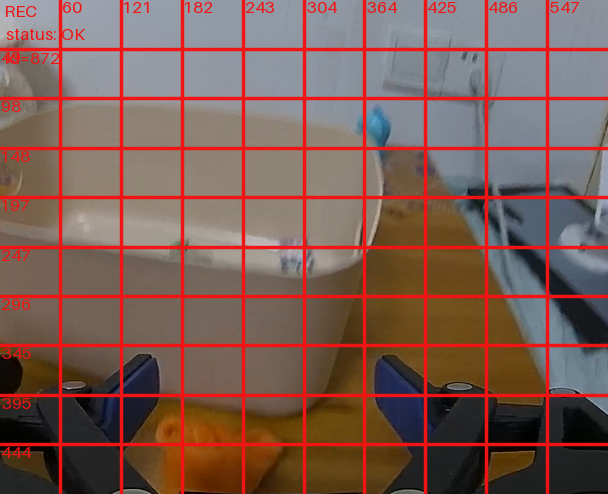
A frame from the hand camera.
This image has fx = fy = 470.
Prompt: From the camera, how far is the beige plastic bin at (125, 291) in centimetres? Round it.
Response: The beige plastic bin at (125, 291) sits about 21 centimetres away.

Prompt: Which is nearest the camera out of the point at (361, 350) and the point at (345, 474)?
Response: The point at (345, 474) is the nearer one.

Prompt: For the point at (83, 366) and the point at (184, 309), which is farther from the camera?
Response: That would be the point at (83, 366).

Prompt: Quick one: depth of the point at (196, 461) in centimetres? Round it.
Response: Maybe 21 centimetres.

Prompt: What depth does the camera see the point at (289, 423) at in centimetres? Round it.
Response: That's 27 centimetres.

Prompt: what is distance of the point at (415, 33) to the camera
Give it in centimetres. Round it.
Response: Close to 60 centimetres.

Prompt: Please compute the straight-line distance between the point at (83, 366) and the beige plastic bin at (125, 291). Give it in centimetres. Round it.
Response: About 9 centimetres, straight-line.

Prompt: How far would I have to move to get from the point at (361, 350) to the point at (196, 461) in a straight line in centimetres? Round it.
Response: About 15 centimetres apart.

